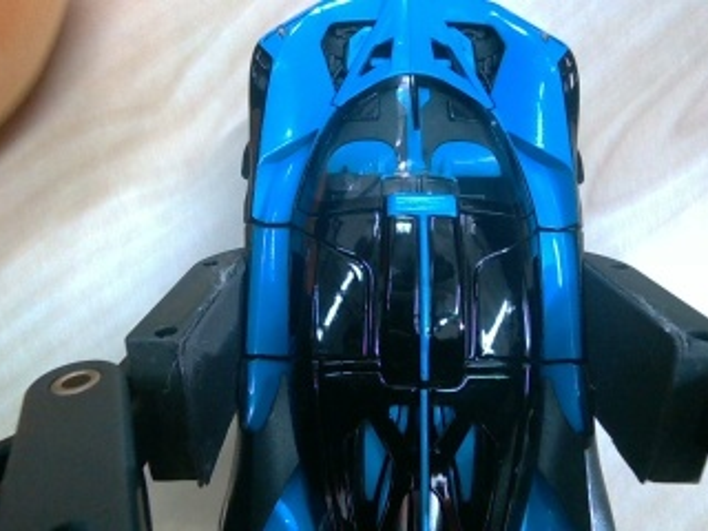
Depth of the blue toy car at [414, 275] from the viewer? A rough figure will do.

0.08 m

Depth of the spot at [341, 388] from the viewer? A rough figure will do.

0.08 m

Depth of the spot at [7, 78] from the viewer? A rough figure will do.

0.14 m

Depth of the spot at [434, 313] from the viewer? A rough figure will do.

0.07 m

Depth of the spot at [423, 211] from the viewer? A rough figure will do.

0.08 m

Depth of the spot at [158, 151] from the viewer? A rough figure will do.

0.16 m

